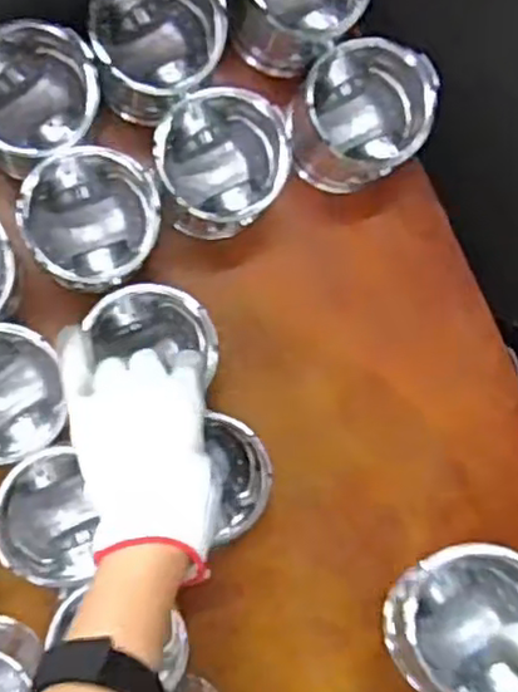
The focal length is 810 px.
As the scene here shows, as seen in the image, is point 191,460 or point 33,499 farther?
point 33,499

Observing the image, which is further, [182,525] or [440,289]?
[440,289]

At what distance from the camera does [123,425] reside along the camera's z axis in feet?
1.58

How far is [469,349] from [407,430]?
0.257 ft

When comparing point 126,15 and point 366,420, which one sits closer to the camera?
point 126,15

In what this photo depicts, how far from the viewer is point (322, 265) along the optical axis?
2.112 ft

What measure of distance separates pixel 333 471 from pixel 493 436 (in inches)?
4.99

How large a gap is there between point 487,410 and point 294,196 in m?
0.22

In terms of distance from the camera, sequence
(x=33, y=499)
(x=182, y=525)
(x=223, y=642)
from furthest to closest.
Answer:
1. (x=223, y=642)
2. (x=33, y=499)
3. (x=182, y=525)

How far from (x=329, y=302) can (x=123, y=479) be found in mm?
245

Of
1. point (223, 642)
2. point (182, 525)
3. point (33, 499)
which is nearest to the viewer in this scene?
point (182, 525)

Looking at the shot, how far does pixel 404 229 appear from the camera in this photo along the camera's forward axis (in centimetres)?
64.8

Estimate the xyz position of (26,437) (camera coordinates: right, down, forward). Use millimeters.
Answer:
(-155, 61, 534)

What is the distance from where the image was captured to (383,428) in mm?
645

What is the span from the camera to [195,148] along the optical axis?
58.1 centimetres

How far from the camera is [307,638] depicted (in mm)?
633

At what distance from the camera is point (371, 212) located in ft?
2.12

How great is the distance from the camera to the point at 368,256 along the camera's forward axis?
2.116 ft

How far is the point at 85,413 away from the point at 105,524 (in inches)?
2.64

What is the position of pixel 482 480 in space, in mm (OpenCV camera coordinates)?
(173, 104, 646)

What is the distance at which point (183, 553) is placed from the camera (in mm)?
445

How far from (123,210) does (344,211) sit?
6.89 inches

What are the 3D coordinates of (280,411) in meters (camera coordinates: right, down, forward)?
(0.016, 0.051, 0.644)
